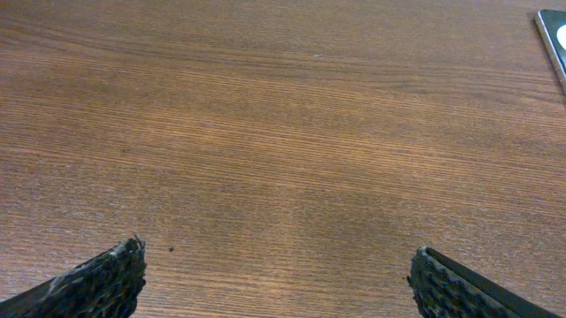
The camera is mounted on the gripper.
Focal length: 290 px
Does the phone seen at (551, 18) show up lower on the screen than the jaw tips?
no
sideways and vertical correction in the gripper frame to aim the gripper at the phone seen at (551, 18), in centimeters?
28.0 to the right / 7.4 up
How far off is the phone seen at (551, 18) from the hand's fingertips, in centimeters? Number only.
39.1
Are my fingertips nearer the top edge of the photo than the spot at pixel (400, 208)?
no
